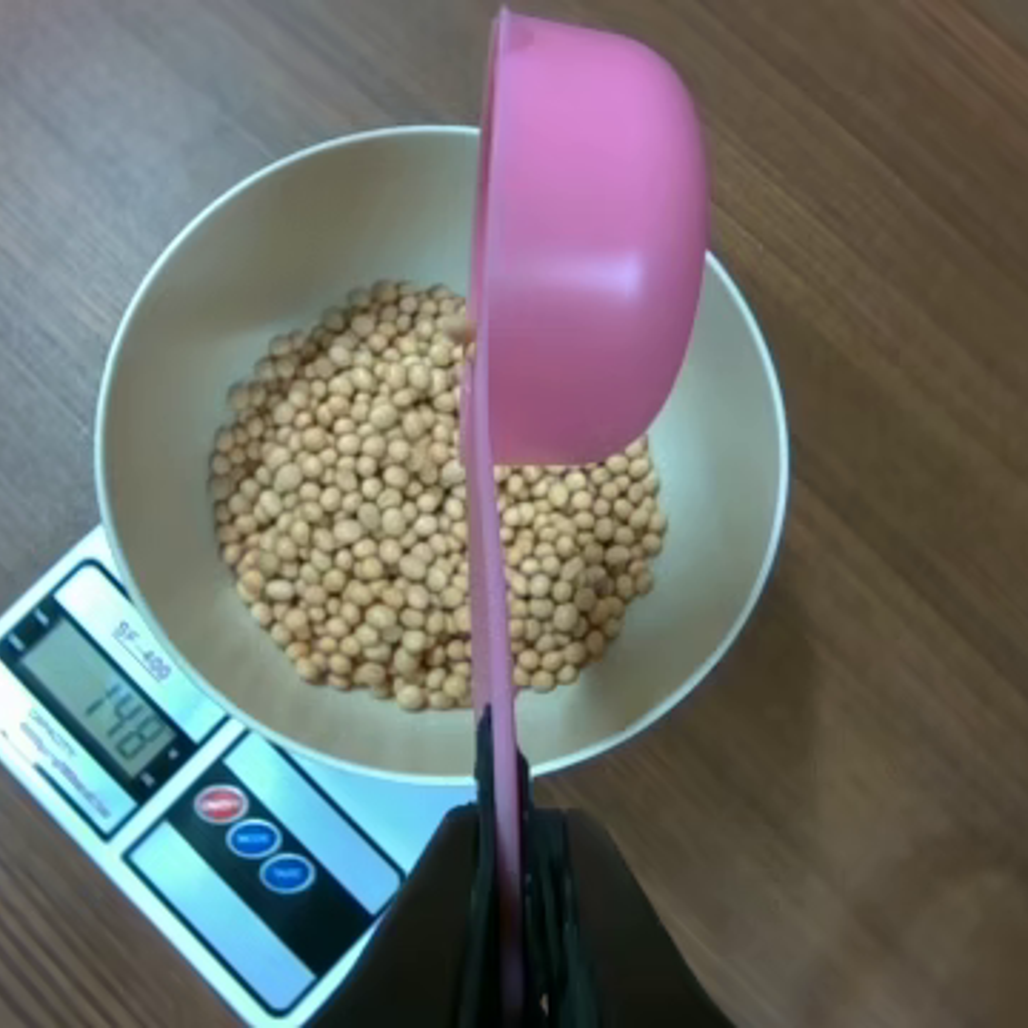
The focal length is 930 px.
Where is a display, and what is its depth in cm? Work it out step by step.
Pixel: (118, 718)
Endpoints: (38, 641), (153, 756)
Size in pixels = √((153 − 38)² + (756 − 641)²) = 163 px
Physical size ≈ 5.1 cm
Distance = focal length × physical size ÷ size in pixels = 930 × 5.1 ÷ 163 = 29.1 cm
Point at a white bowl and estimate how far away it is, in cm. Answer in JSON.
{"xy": [346, 215], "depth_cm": 25.9}
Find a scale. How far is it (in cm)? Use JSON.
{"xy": [258, 843], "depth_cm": 27.5}
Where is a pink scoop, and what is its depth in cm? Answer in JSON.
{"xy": [586, 247], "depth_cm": 10.4}
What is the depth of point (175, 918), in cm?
27.1
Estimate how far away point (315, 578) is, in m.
0.258
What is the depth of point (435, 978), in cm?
6.0
